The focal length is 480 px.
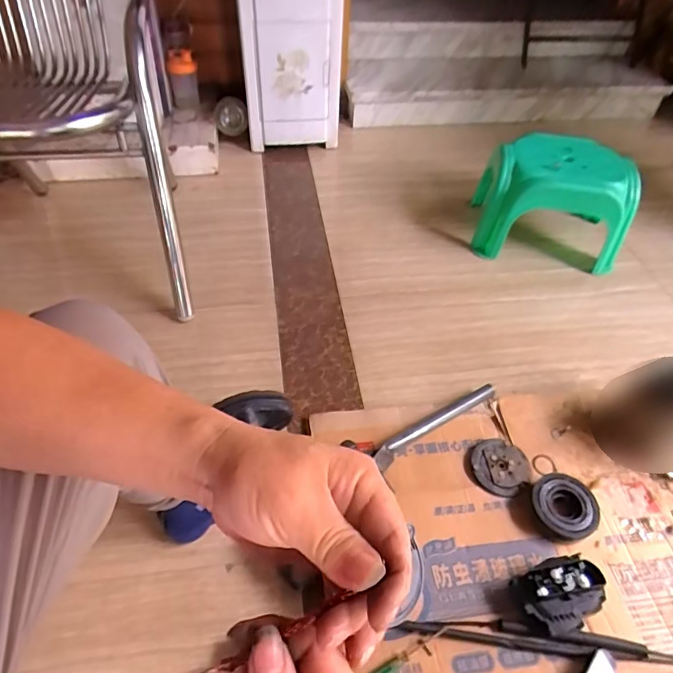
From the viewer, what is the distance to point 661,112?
7.448ft

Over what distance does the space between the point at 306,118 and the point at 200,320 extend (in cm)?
92.2

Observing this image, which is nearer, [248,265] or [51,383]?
[51,383]

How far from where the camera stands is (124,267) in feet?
3.813

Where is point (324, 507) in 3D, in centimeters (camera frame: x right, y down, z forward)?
(-0.6, 8.3, 23.5)

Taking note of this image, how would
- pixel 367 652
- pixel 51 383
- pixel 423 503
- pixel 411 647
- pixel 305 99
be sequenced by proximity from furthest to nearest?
pixel 305 99
pixel 423 503
pixel 411 647
pixel 51 383
pixel 367 652

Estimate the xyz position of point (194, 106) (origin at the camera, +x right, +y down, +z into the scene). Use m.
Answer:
(-0.475, -0.771, 1.610)

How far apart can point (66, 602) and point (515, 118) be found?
2.209 meters

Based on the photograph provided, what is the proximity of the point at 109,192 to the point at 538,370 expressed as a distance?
3.997 feet

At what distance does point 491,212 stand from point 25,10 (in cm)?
111.6

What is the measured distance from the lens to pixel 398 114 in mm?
1900

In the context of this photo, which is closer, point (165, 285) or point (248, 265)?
point (165, 285)

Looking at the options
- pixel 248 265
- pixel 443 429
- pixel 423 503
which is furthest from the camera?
pixel 248 265

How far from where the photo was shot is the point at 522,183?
118.8 centimetres

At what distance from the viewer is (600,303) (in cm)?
120.9

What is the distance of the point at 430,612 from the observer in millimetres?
692

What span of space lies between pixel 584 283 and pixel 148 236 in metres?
1.142

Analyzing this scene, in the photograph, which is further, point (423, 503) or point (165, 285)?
point (165, 285)

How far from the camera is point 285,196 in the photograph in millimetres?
1518

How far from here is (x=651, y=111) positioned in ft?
6.820

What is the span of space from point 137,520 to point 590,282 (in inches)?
46.96

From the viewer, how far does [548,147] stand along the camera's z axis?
127.2cm

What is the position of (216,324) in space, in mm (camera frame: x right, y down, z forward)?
(-271, -26, 1089)
